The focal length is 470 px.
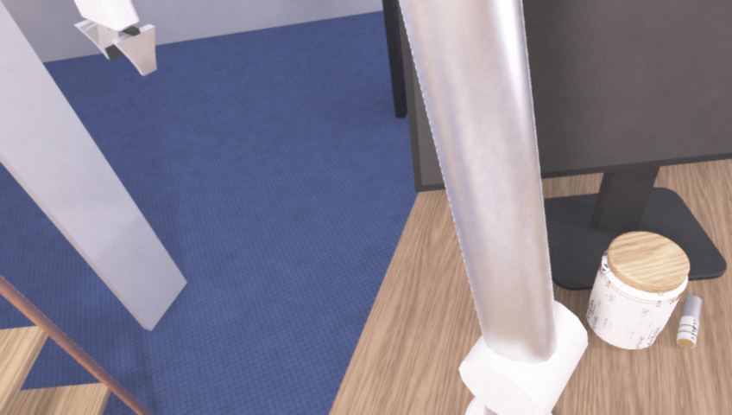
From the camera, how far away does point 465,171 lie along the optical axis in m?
0.251

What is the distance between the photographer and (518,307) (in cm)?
30.6

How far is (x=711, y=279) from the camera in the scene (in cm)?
60.5

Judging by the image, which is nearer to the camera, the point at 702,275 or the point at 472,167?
the point at 472,167

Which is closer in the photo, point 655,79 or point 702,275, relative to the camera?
point 655,79

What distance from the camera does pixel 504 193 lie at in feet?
0.831

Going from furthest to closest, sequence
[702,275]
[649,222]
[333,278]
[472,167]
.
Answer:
[333,278]
[649,222]
[702,275]
[472,167]

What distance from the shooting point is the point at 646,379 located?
52.9cm

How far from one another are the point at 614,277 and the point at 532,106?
13.26 inches

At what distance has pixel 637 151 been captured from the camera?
1.849ft

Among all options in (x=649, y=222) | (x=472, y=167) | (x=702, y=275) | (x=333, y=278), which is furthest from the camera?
(x=333, y=278)

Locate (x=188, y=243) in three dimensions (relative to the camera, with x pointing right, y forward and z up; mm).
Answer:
(-676, 1803, -137)

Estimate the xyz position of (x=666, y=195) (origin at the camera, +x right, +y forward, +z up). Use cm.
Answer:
(44.7, 70.4, 1.7)

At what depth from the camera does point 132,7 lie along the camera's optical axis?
48.8 centimetres

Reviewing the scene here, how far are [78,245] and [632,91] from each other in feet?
4.266

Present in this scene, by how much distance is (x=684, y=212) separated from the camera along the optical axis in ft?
2.221

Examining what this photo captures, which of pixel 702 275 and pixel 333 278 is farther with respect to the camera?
pixel 333 278

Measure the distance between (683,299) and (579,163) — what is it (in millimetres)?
217

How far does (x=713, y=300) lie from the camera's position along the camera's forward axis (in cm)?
58.5

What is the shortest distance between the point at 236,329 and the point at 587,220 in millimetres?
1144

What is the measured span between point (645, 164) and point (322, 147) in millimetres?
1653

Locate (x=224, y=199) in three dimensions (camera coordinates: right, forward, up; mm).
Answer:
(-589, 1962, 34)

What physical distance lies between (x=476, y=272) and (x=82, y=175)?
1228mm
